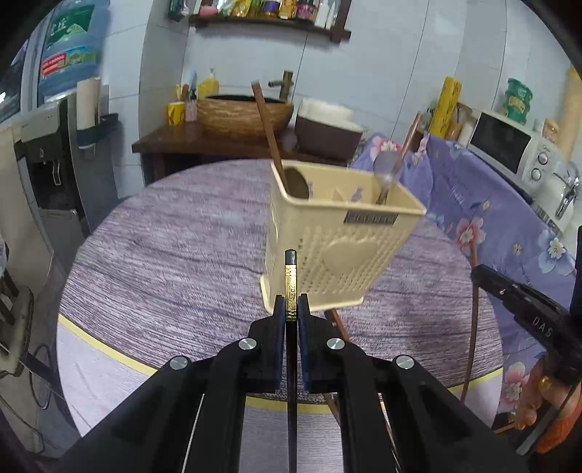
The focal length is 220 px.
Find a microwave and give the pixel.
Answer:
(509,149)

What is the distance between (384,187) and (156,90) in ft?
3.165

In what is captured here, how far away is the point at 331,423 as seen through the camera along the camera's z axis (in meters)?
0.163

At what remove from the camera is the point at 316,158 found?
702 millimetres

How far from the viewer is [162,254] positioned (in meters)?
0.277

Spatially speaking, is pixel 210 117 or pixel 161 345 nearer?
pixel 161 345

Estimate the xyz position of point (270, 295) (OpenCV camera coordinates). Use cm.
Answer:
(-2.3, 5.6, 23.9)

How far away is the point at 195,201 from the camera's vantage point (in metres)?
0.385

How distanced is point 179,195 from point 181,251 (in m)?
0.156

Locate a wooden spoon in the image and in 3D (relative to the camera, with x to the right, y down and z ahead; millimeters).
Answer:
[269, 135], at (-18, -90, 168)

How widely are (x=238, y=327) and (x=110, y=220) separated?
0.307 m

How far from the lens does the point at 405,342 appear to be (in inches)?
9.64

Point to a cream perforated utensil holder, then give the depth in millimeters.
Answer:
(338, 240), 183 millimeters

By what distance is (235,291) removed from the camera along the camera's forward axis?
10.33 inches

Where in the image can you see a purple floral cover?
(491,218)

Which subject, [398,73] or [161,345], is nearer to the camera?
[161,345]

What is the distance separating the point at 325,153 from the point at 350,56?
66.7cm

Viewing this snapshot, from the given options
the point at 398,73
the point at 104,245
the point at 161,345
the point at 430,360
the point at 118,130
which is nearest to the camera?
the point at 161,345

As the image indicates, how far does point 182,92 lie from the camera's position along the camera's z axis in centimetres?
80.5

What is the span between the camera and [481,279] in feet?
0.488

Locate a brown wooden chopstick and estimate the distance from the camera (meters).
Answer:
(474, 309), 0.148 meters

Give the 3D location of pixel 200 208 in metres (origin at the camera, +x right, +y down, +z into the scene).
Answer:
(-0.163, -0.064, 0.373)

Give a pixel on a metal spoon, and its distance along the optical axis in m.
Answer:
[387, 167], 0.212 m
